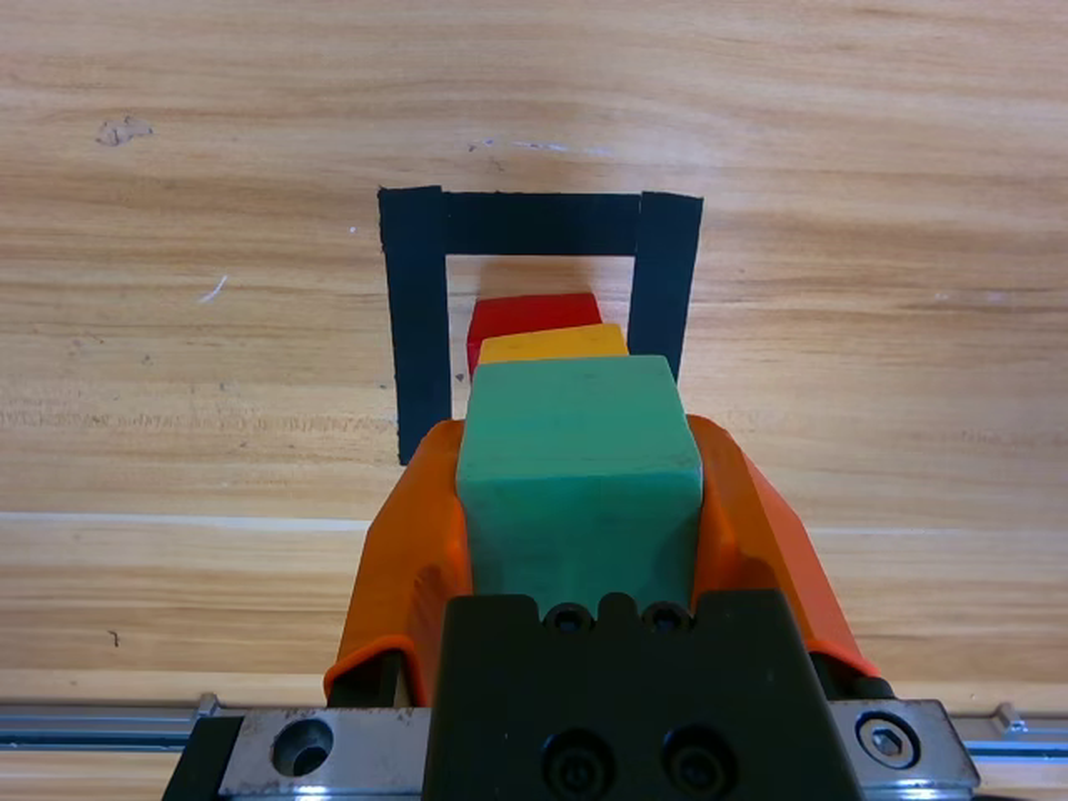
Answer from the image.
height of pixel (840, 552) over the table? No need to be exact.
Pixel (840, 552) is 0 cm above the table.
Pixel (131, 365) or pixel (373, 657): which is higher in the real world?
The one that's higher is pixel (373, 657).
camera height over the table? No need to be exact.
The lens's height over the table is 21 cm.
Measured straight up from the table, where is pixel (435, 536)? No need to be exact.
Measured up from the table, pixel (435, 536) is at 13 cm.
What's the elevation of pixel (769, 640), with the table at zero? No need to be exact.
Pixel (769, 640) is 16 cm above the table.
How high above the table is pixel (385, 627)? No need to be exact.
Pixel (385, 627) is 15 cm above the table.
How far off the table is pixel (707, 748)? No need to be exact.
Measured up from the table, pixel (707, 748) is at 17 cm.
